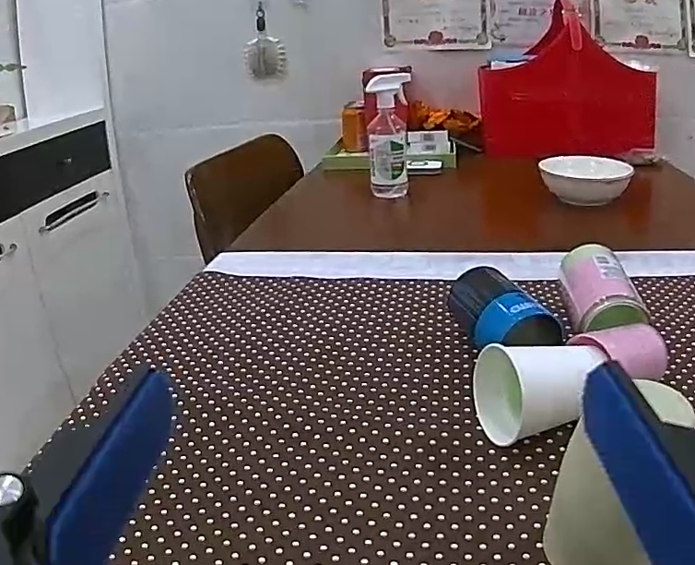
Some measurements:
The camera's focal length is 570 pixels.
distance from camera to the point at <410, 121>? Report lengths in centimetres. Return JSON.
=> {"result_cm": 130}
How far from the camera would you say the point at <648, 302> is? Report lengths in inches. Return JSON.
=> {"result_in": 22}
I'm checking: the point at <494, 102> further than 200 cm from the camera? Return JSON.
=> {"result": false}
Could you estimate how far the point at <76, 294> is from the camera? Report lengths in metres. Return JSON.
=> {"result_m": 1.43}
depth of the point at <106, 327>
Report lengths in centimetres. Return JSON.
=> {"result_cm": 158}
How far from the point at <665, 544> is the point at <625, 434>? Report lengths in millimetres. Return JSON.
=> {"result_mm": 25}
